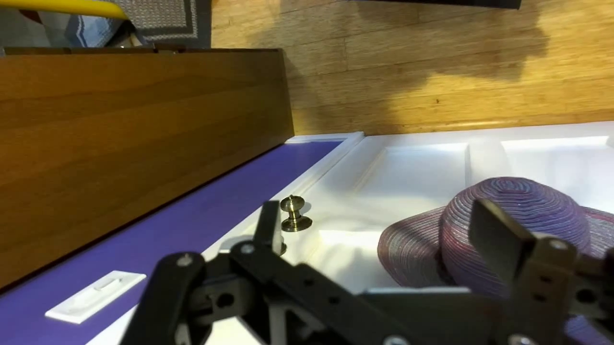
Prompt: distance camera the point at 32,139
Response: About 653 millimetres

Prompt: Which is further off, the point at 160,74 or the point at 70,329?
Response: The point at 160,74

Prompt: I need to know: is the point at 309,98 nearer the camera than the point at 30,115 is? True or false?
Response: False

